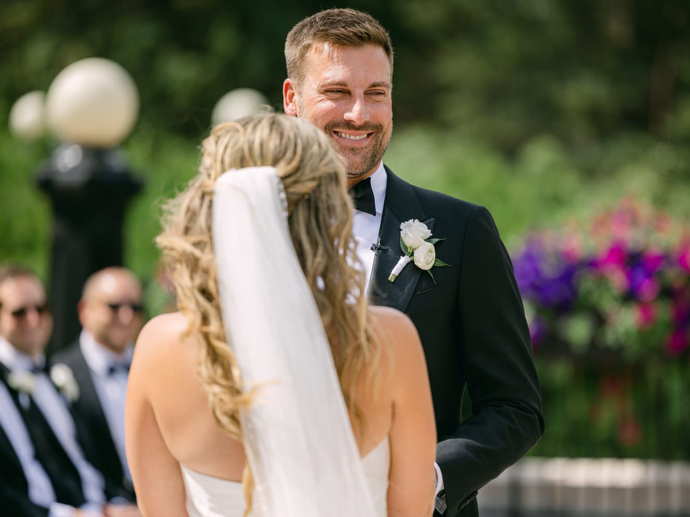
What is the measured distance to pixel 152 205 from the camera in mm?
4804

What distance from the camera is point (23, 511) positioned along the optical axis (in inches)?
372

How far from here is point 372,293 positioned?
5.03 metres

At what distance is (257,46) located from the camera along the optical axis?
36072 millimetres

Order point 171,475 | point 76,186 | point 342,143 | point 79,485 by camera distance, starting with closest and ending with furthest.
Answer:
point 171,475, point 342,143, point 79,485, point 76,186

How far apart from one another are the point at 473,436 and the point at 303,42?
127cm

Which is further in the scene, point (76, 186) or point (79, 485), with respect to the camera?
point (76, 186)

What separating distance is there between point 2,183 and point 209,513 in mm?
19931

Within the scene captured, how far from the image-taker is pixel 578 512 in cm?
1451

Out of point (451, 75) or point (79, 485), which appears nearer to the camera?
point (79, 485)

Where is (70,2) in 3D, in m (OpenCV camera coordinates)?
(-5.26, -4.90, 36.84)

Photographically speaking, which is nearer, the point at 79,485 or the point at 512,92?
the point at 79,485

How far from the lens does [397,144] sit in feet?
101

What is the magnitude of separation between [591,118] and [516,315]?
31.4 m

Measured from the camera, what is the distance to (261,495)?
381cm

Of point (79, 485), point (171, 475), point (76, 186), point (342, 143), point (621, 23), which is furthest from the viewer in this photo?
point (621, 23)

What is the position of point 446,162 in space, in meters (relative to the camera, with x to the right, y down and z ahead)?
(1.32, -1.25, 25.07)

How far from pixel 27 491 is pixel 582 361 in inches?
232

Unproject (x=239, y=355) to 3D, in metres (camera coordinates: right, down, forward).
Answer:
(-0.21, 0.19, 3.77)

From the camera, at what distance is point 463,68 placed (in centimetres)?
3699

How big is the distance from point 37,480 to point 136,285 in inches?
101

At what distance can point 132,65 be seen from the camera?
35.7m

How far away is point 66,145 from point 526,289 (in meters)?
3.87
